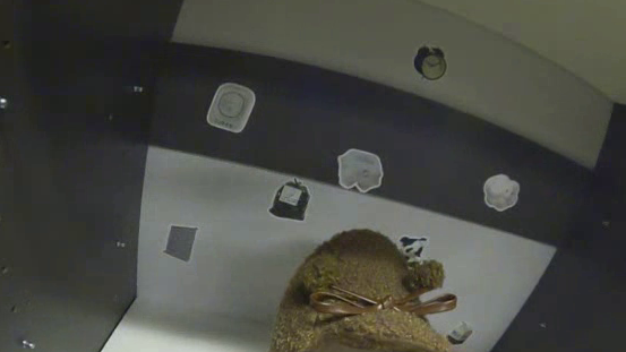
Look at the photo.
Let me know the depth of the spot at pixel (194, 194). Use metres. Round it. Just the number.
0.36
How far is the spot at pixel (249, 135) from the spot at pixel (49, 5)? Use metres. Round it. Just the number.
0.24
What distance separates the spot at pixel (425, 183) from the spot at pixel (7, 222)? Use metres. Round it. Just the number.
0.36
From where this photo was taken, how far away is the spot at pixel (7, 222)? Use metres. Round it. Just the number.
0.14
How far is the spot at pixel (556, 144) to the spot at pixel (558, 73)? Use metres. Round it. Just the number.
0.10
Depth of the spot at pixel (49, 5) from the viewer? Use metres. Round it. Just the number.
0.13
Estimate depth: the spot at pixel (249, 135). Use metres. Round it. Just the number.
0.35
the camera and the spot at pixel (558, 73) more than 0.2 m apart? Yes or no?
yes
